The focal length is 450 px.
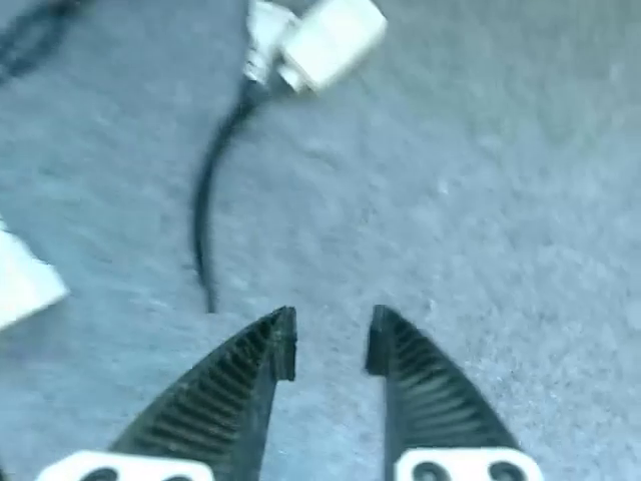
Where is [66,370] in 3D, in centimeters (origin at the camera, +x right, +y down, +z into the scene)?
(-15.3, 7.4, 26.0)

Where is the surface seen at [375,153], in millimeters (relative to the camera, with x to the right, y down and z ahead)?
(23, -49, 252)

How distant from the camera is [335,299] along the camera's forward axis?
0.258m

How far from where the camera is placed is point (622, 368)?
0.264 m

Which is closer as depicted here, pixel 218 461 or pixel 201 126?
pixel 218 461

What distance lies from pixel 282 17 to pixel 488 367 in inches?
8.84

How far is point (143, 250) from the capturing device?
0.255m

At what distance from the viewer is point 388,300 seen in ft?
0.848

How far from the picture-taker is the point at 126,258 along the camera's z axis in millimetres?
256

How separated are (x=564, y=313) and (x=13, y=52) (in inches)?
13.40

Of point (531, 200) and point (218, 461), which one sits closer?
point (218, 461)

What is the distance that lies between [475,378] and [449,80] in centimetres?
17.0

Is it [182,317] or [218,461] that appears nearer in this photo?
[218,461]

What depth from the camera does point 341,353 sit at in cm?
26.1

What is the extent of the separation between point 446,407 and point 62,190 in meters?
0.245

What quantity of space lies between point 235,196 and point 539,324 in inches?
7.39

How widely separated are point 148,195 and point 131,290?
5.4 centimetres

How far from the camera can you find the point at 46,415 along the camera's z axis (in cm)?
26.2

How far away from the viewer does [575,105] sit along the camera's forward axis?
25.1 centimetres

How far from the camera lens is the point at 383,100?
250mm

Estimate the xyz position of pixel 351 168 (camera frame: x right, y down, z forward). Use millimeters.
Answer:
(10, -40, 252)
